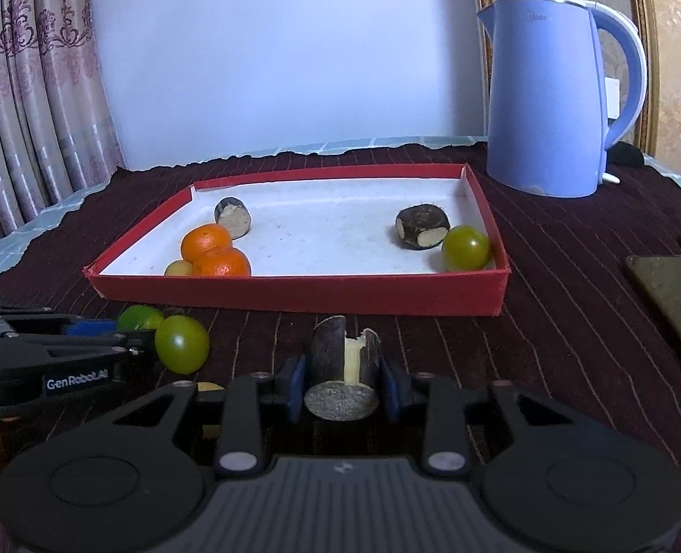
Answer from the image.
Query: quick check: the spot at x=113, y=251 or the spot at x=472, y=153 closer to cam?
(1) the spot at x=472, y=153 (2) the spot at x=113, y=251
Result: (2)
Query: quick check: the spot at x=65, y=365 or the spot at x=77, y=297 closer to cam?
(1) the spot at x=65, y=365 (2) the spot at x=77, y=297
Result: (1)
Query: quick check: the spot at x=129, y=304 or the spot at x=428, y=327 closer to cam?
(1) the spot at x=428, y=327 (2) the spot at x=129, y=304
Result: (1)
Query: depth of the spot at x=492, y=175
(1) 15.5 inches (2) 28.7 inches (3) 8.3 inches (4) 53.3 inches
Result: (1)
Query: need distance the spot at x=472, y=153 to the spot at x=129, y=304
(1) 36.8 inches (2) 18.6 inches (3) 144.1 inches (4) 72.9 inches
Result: (2)
